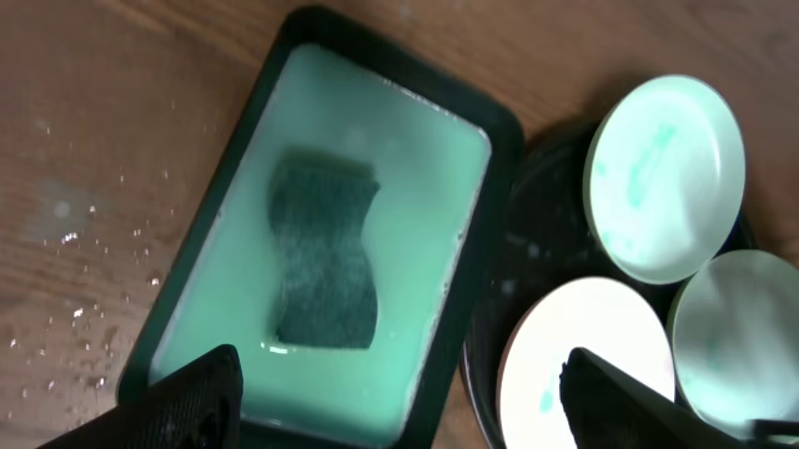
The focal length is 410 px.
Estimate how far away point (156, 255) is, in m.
0.250
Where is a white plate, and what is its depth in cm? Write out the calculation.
Location: (667, 161)
Endpoints: (647, 282), (681, 77)
Span in pixels = sqrt((681 - 647)^2 + (282 - 77)^2) = 208 px
Actual span: about 18.7 cm
Distance = focal length * actual span / span in pixels = 410 * 18.7 / 208 = 36.9 cm
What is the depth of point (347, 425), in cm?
27.7
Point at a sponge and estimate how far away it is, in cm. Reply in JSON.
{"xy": [322, 193], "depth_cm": 26.0}
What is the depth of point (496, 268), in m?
0.328
